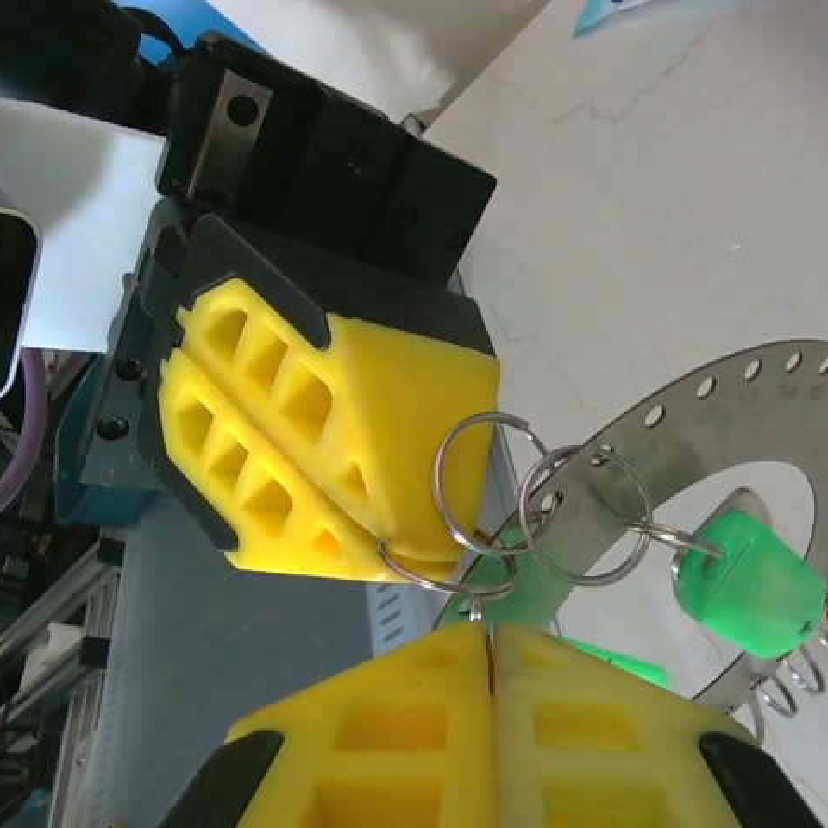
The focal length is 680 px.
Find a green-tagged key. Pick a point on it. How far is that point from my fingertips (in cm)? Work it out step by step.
Where the fingertips would meet: pixel (492, 656), depth ≈ 9.4 cm
Green-tagged key: pixel (756, 595), depth ≈ 13.2 cm
Ahead = object depth − fingertip depth = 13.2 − 9.4 = 3.8 cm
Right of the fingertips ≈ 5.2 cm
Down from the fingertips ≈ 0.2 cm
Total distance = √(ahead² + right² + down²) = √(3.8² + 5.2² + 0.2²) = 6.4 cm
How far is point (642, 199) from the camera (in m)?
0.41
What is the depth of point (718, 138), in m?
0.38
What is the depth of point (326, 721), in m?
0.07
